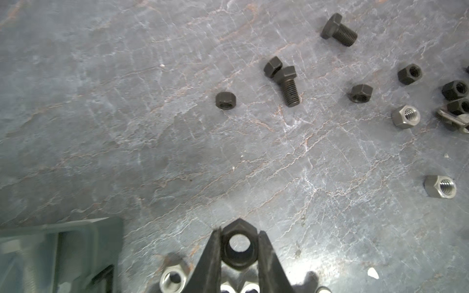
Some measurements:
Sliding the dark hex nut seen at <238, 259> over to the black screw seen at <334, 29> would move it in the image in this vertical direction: up.
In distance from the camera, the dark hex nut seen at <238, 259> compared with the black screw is closer.
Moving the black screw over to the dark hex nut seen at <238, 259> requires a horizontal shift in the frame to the left.
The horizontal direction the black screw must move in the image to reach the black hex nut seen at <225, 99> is left.
